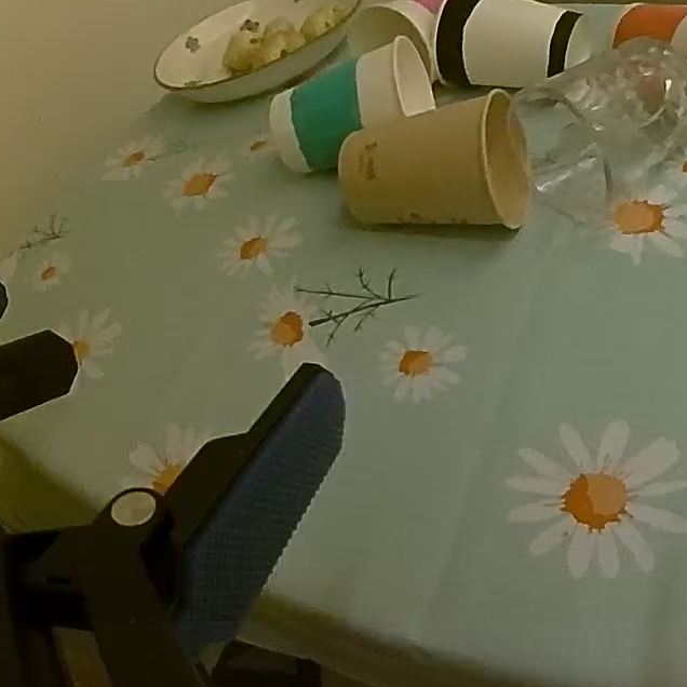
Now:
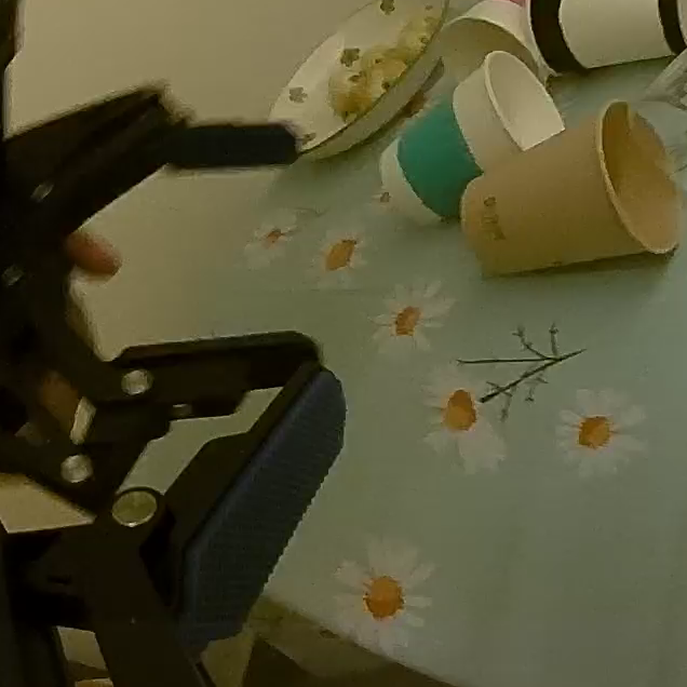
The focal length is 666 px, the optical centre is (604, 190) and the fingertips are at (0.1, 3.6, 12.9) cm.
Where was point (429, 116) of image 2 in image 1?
[329, 74]
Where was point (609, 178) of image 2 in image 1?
[485, 146]
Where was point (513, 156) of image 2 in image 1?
[398, 119]
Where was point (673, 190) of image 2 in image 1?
[525, 186]
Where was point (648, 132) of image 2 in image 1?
[518, 130]
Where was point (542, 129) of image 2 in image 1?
[427, 106]
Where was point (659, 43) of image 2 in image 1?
[541, 74]
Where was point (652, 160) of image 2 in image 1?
[516, 154]
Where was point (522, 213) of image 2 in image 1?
[398, 160]
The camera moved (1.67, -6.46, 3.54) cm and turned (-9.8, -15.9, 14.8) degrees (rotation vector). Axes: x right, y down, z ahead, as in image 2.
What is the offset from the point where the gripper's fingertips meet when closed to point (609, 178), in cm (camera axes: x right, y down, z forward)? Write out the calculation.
Same point in image 1: (485, 146)
Lens distortion: small
Without the rotation = (485, 146) rotated by (9.8, 15.9, -14.8) degrees = (647, 40)
Disparity in y = 40 − 178 = -138 px
Pixels from centre = 40 − 190 = -150 px
Depth = (focal length × move down − pixels from centre × move ahead) ÷ disparity = (666 × (-6.46) − (-150) × 3.54) ÷ (-138) = (-4302.36 − (-531)) ÷ (-138) = -3771.36 ÷ (-138) = 27.3 cm
Right of the camera = (x − centre x) × depth ÷ focal length = (609 − 604) × 27.3 ÷ 666 = 0.2 cm
Down from the camera = (y − centre y) × depth ÷ focal length = (178 − 190) × 27.3 ÷ 666 = -0.5 cm
From the fingertips = (right, down, depth) − fingertips = (0.2, -0.5, 27.3) − (0.1, 3.6, 12.9) = (0.1, -4.1, 14.4) cm
If I closed now, would that point be between the fingertips? no
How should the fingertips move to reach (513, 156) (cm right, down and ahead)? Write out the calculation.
Same point in image 1: (398, 119)
Lens distortion: small
Without the rotation = (398, 119) rotated by (9.8, 15.9, -14.8) degrees = (559, 39)
Disparity in y = 39 − 156 = -117 px
Pixels from centre = 39 − 190 = -151 px
Depth = (focal length × move down − pixels from centre × move ahead) ÷ disparity = (666 × (-6.46) − (-151) × 3.54) ÷ (-117) = (-4302.36 − (-534.54)) ÷ (-117) = -3767.82 ÷ (-117) = 32.2 cm
Right of the camera = (x − centre x) × depth ÷ focal length = (513 − 604) × 32.2 ÷ 666 = -4.4 cm
Down from the camera = (y − centre y) × depth ÷ focal length = (156 − 190) × 32.2 ÷ 666 = -1.6 cm
From the fingertips = (right, down, depth) − fingertips = (-4.4, -1.6, 32.2) − (0.1, 3.6, 12.9) = (-4.5, -5.2, 19.3) cm
If I closed now, would that point be between the fingertips? no
